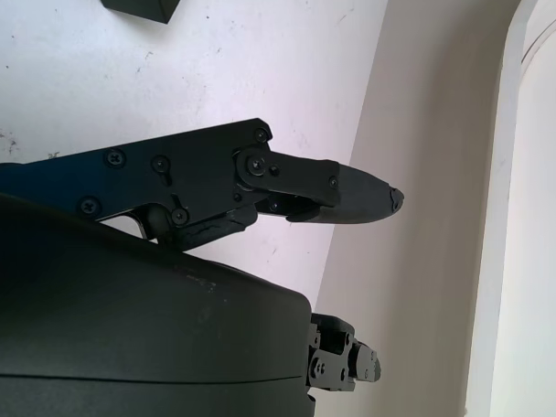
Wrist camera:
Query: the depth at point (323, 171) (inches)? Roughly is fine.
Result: approx. 4 in
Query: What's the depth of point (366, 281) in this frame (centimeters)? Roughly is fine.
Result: approx. 67 cm
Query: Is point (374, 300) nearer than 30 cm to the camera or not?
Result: nope
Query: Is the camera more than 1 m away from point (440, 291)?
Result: nope
